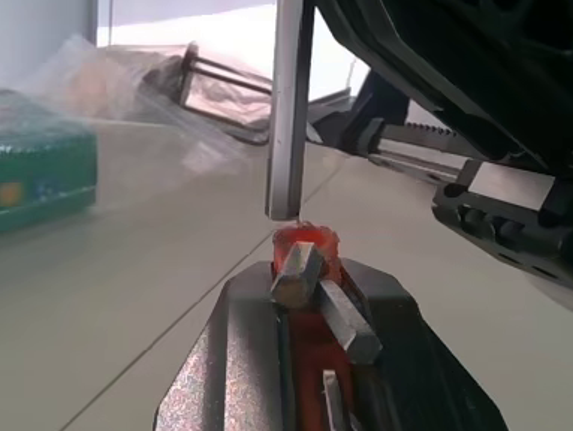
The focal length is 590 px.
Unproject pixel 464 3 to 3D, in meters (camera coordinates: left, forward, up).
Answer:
(-0.023, 0.078, 0.027)

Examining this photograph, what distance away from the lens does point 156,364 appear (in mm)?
347

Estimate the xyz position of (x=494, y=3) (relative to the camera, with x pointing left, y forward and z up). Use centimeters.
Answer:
(-2.7, 7.9, 2.8)

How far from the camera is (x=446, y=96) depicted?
0.091 m

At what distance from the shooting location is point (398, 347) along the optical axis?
7.2cm

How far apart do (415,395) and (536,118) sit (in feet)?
0.160

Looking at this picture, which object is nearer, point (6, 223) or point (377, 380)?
point (377, 380)

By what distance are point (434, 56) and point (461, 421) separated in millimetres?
47

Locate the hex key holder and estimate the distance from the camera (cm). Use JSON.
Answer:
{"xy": [305, 322], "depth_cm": 7.7}

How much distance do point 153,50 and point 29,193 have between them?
0.301 meters

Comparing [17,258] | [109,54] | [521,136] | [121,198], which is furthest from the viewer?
[109,54]

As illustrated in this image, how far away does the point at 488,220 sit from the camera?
110 mm

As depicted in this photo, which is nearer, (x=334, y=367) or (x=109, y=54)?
(x=334, y=367)

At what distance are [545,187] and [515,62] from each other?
2.9 cm

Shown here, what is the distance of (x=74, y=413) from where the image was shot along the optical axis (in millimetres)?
301

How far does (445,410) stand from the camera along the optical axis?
0.065 m

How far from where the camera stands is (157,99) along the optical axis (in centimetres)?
61.7

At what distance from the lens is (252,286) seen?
84mm
